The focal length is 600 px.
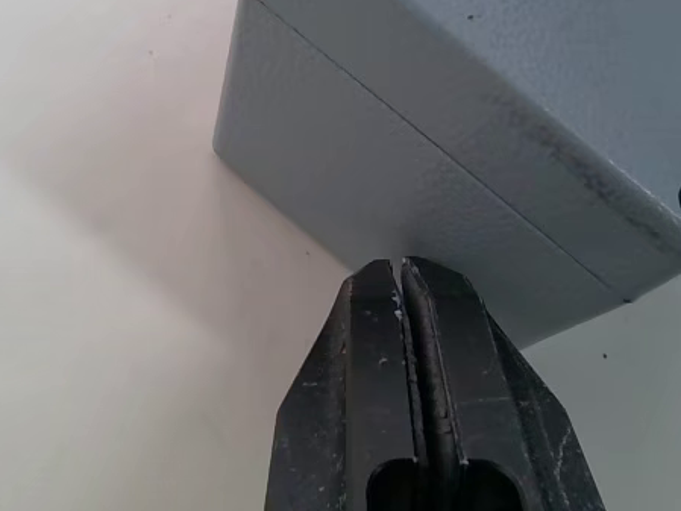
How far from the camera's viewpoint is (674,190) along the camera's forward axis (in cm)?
6.9

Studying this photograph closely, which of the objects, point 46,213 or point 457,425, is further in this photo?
point 46,213

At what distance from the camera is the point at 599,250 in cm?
7.6

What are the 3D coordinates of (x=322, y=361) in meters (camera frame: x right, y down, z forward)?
(-0.002, 0.013, 0.074)

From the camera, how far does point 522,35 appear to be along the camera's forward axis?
72 mm

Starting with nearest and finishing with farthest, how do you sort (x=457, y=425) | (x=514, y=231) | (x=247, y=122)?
(x=457, y=425)
(x=514, y=231)
(x=247, y=122)

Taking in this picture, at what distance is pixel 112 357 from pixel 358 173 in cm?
4.8

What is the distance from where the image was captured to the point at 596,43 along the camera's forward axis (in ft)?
0.250

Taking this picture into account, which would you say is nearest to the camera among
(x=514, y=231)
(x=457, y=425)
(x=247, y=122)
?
(x=457, y=425)

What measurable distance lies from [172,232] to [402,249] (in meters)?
0.040

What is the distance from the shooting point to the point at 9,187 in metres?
0.099

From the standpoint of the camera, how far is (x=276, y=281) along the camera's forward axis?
106 mm

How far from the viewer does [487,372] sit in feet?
0.221

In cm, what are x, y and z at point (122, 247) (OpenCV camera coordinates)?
(-3.7, -0.1, 10.0)

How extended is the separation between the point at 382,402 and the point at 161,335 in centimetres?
4.7

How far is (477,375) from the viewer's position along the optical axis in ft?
0.218

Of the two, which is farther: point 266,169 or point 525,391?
point 266,169

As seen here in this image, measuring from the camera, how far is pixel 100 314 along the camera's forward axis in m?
0.095

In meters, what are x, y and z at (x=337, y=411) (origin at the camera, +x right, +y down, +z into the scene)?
(0.000, 0.017, 0.065)

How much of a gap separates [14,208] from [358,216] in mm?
57

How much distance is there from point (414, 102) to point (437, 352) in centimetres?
3.2
